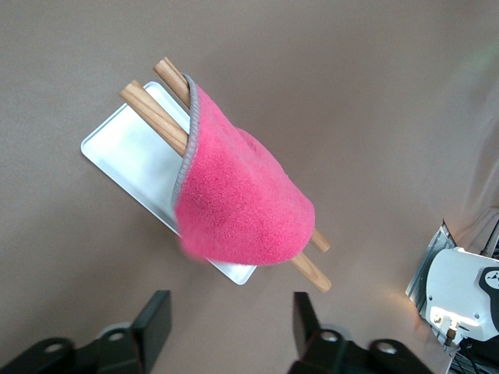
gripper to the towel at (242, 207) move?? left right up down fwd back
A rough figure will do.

4 mm to the right, 45 mm up and 58 mm forward, relative to the hand.

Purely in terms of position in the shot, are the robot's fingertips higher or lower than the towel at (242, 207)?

In the shot, the robot's fingertips appear lower than the towel at (242, 207).

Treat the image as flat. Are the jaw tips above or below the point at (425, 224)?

The jaw tips appear below the point at (425, 224) in the image.

